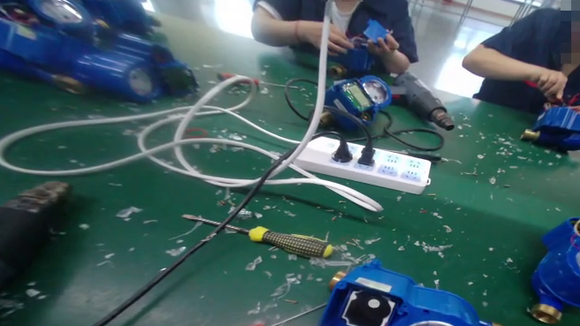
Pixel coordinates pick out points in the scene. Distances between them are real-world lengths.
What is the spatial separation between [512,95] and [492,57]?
294mm

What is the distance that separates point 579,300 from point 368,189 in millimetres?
361

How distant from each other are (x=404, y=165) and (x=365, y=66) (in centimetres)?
53.7

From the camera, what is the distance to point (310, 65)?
1.01 metres

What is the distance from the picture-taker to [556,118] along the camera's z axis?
547 mm

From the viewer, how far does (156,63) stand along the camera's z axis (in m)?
0.69

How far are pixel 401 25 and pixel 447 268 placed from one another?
105.1cm

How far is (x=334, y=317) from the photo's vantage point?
0.21 metres

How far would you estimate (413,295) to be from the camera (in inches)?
7.51

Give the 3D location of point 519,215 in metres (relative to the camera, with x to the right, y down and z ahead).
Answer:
(0.395, 0.109, 0.378)

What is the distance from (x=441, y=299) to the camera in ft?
0.61

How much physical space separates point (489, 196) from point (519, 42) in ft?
2.27

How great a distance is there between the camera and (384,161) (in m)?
0.48

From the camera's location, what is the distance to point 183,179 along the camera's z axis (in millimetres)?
492

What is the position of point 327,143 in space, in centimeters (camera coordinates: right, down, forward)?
(6.9, -4.9, 53.9)

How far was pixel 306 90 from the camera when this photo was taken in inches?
31.78

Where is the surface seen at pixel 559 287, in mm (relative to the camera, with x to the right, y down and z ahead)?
(301, 183, 205)
